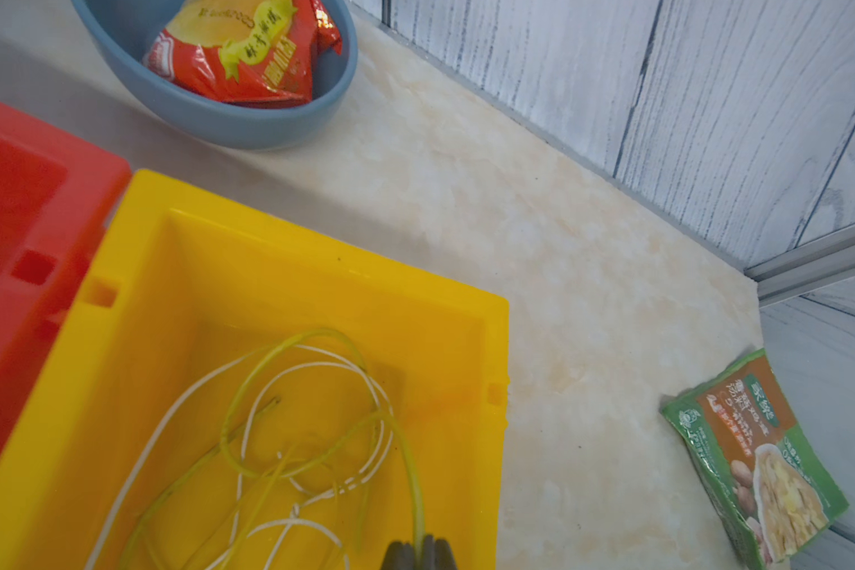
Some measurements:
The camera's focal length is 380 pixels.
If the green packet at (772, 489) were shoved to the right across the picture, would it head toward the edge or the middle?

the edge

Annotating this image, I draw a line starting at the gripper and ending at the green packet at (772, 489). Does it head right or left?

right

